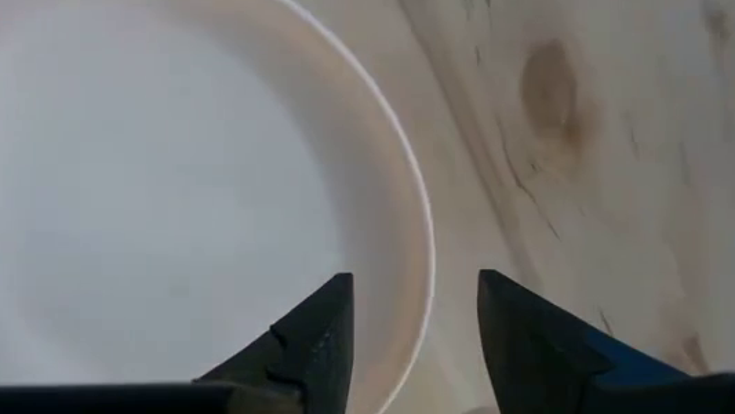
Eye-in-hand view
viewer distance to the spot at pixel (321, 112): 0.15 m
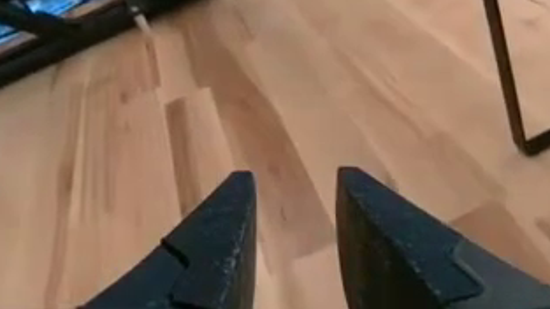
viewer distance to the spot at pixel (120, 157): 0.47 m
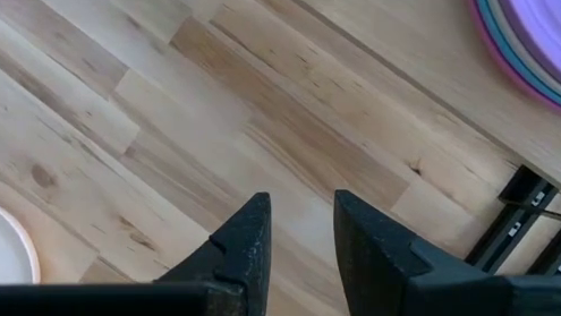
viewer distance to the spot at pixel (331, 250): 0.38 m
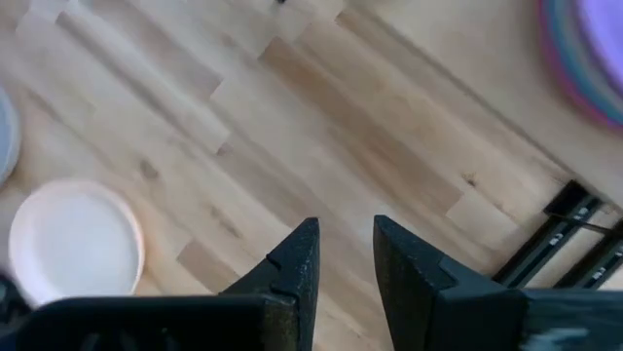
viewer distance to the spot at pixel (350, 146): 0.37 m
